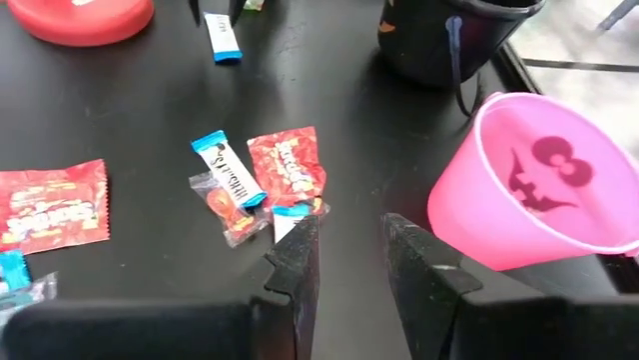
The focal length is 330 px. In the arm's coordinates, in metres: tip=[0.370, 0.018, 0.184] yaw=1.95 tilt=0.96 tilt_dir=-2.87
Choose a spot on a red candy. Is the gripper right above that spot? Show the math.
Red candy: at (54, 213)
Going straight down, the gripper lands at: (295, 328)
Gap right in the image ~ -0.205 m
Gap up in the image ~ 0.077 m
Image right, in the arm's axes = (cos(yaw), sin(yaw)) = (cos(1.95), sin(1.95)) = (-0.370, 0.929)
Image up, in the arm's axes = (-sin(yaw), cos(yaw)) = (-0.929, -0.370)
Move = gap right * image right + gap up * image up = -0.205 * (-0.370, 0.929) + 0.077 * (-0.929, -0.370) = (0.004, -0.219) m
New position = tip + move = (0.370, 0.018) + (0.004, -0.219) = (0.374, -0.201) m
Distance to move = sqrt(0.004**2 + (-0.219)**2) = 0.219 m
Lined up (within 0.02 m)? 0.219 >= 0.02, so no
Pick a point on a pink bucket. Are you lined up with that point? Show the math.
Pink bucket: at (533, 200)
Going straight down, the gripper lands at: (295, 328)
Gap right in the image ~ 0.246 m
Gap up in the image ~ 0.128 m
Image right, in the arm's axes = (cos(yaw), sin(yaw)) = (cos(1.95), sin(1.95)) = (-0.370, 0.929)
Image up, in the arm's axes = (-sin(yaw), cos(yaw)) = (-0.929, -0.370)
Move = gap right * image right + gap up * image up = 0.246 * (-0.370, 0.929) + 0.128 * (-0.929, -0.370) = (-0.210, 0.181) m
New position = tip + move = (0.370, 0.018) + (-0.210, 0.181) = (0.160, 0.199) m
Distance to move = sqrt((-0.210)**2 + 0.181**2) = 0.277 m
Lined up (within 0.02 m)? 0.277 >= 0.02, so no
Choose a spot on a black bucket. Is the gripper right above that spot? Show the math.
Black bucket: at (431, 29)
Going straight down, the gripper lands at: (295, 328)
Gap right in the image ~ 0.127 m
Gap up in the image ~ 0.289 m
Image right, in the arm's axes = (cos(yaw), sin(yaw)) = (cos(1.95), sin(1.95)) = (-0.370, 0.929)
Image up, in the arm's axes = (-sin(yaw), cos(yaw)) = (-0.929, -0.370)
Move = gap right * image right + gap up * image up = 0.127 * (-0.370, 0.929) + 0.289 * (-0.929, -0.370) = (-0.315, 0.011) m
New position = tip + move = (0.370, 0.018) + (-0.315, 0.011) = (0.055, 0.029) m
Distance to move = sqrt((-0.315)**2 + 0.011**2) = 0.315 m
Lined up (within 0.02 m)? 0.315 >= 0.02, so no
